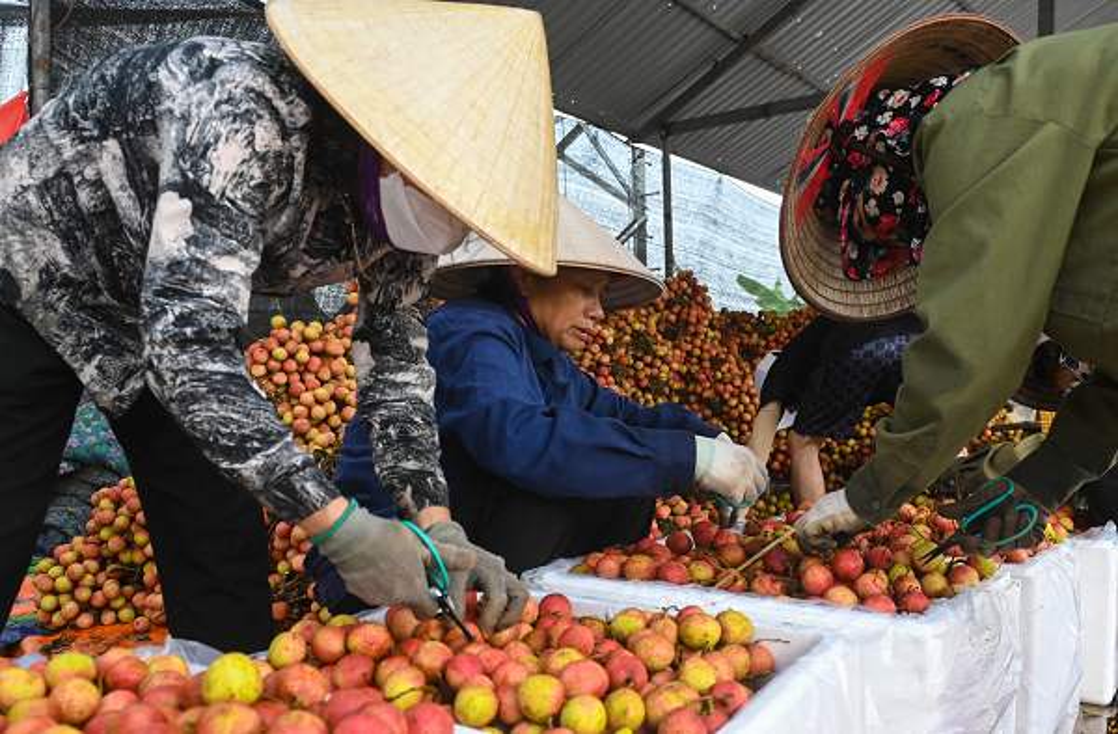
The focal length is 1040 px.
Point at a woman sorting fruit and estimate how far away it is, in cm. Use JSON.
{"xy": [550, 408], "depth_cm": 180.6}
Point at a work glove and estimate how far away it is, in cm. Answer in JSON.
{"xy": [388, 561], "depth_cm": 125.0}
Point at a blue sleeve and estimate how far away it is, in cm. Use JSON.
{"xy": [543, 429], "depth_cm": 171.2}
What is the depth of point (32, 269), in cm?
135.5
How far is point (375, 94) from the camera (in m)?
1.211
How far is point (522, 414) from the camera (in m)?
1.715
